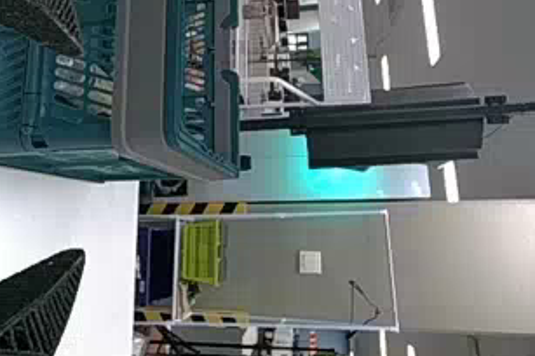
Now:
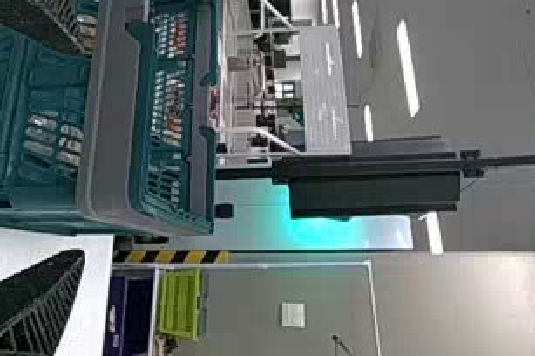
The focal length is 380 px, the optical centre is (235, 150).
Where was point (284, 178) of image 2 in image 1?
[302, 129]
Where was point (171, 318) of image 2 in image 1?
[193, 266]
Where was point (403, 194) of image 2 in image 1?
[425, 142]
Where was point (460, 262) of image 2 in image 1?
[477, 210]
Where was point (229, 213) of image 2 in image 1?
[247, 165]
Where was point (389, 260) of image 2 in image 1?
[404, 209]
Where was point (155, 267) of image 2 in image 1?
[176, 219]
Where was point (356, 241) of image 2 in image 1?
[370, 191]
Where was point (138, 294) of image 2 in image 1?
[161, 244]
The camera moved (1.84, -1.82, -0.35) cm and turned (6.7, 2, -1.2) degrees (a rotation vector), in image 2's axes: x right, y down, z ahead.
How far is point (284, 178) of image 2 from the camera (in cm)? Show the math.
Match in image 1: (302, 129)
Lens distortion: small
With the camera's turn undone = (302, 129) rotated by (-6.7, -2, 1.2) degrees = (288, 175)
Disparity in x = 288 - 284 = 4 px, too small to triangulate
Depth by eye ≈ 161.8 cm
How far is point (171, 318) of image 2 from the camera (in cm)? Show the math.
Match in image 1: (193, 266)
Lens distortion: small
With the camera's turn undone = (193, 266) rotated by (-6.7, -2, 1.2) degrees = (174, 316)
Disparity in x = 174 - 171 = 3 px, too small to triangulate
Depth by eye ≈ 190.3 cm
